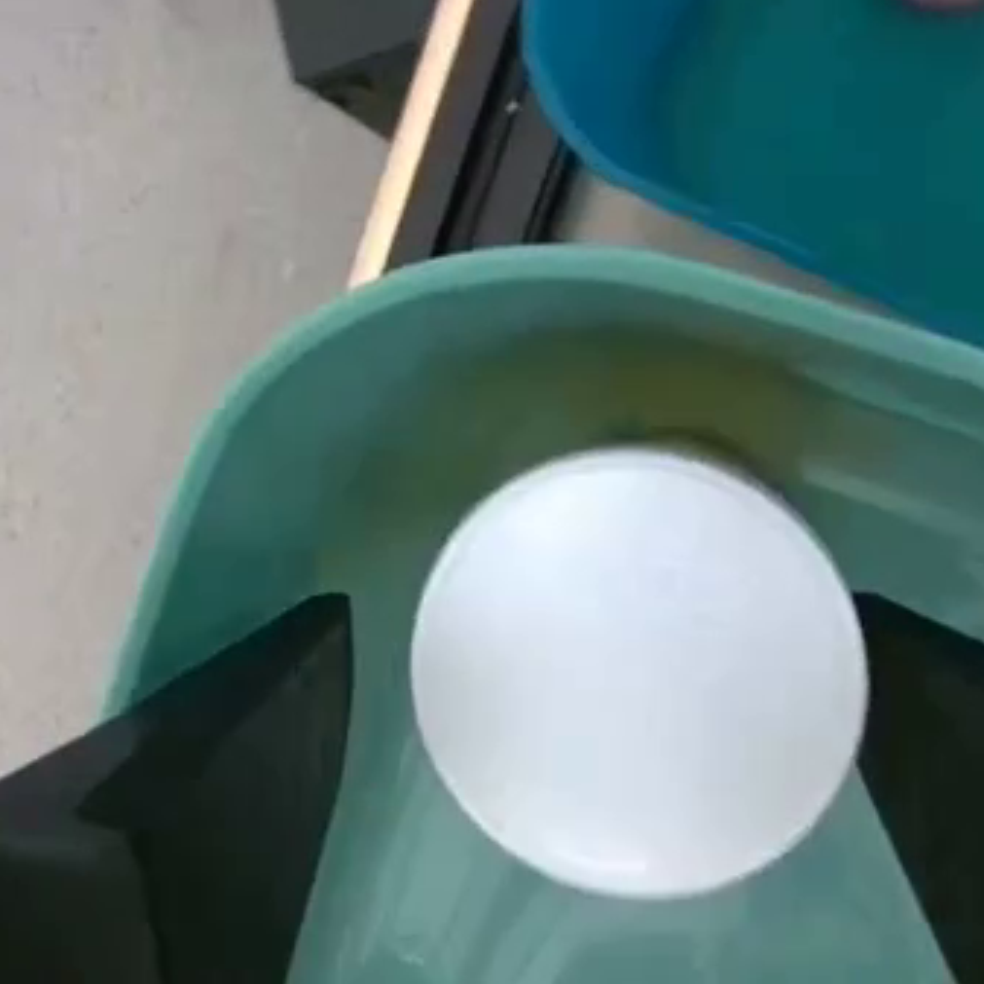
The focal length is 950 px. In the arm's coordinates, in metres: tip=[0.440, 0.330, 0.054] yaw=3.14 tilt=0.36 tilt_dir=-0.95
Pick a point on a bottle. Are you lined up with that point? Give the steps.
Bottle: at (637, 670)
Going straight down, the gripper lands at: (599, 640)
Error right in the picture ≈ 0.007 m
Error up in the picture ≈ 0.003 m
Picture right, in the arm's axes = (cos(yaw), sin(yaw)) = (cos(3.14), sin(3.14)) = (-1.000, 0.002)
Picture up, in the arm's axes = (-sin(yaw), cos(yaw)) = (-0.002, -1.000)
Move = error right × picture right + error up × picture up = 0.007 × (-1.000, 0.002) + 0.003 × (-0.002, -1.000) = (-0.007, -0.003) m
Target = tip + move = (0.440, 0.330) + (-0.007, -0.003) = (0.433, 0.327) m
Distance to move = √((-0.007)² + (-0.003)²) = 0.008 m
Lined up (within 0.02 m)? 0.008 < 0.02, so yes
